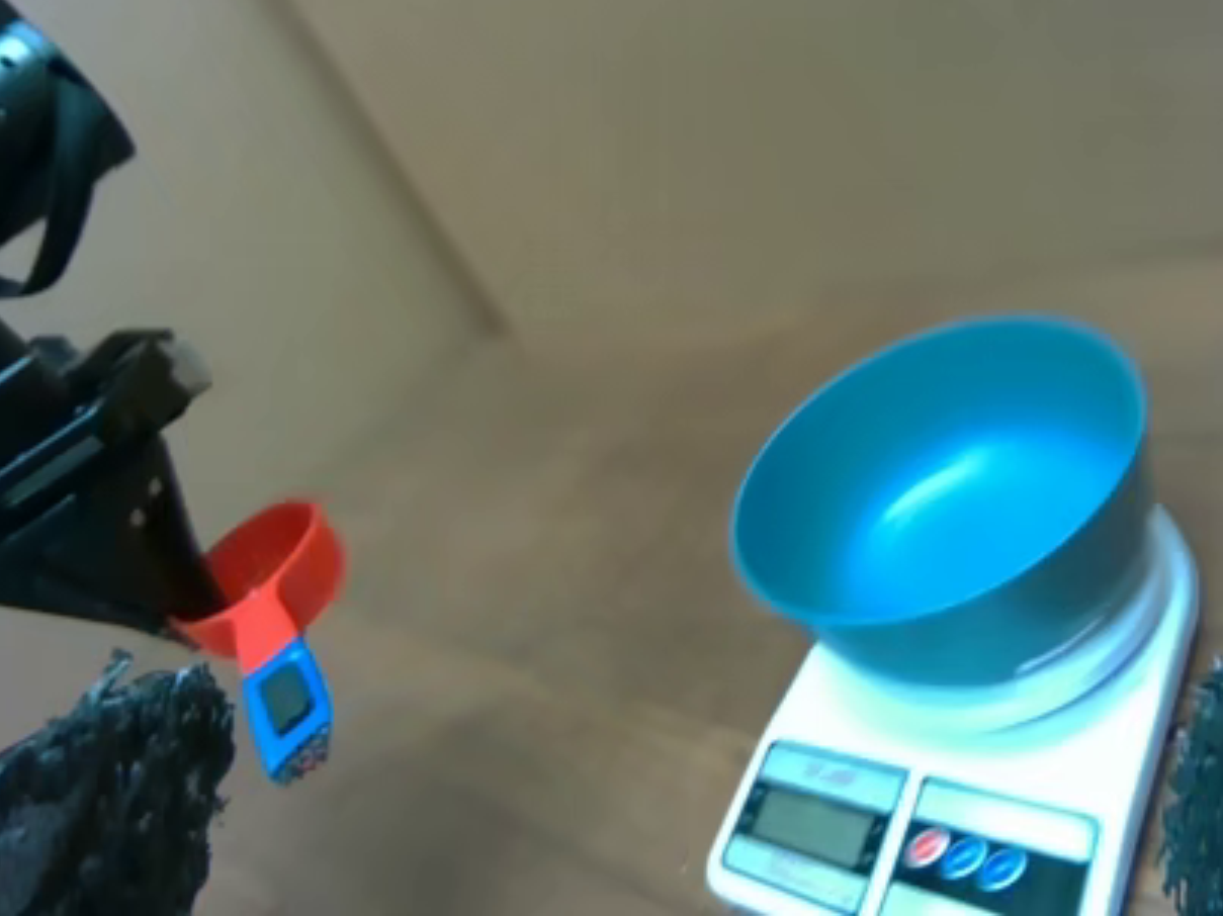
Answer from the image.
Width-wise, the blue bowl near (942,501) comes in at 0.163 metres.
Depth-wise, of the white scale near (936,799) and the blue bowl near (942,501), the nearer is the white scale.
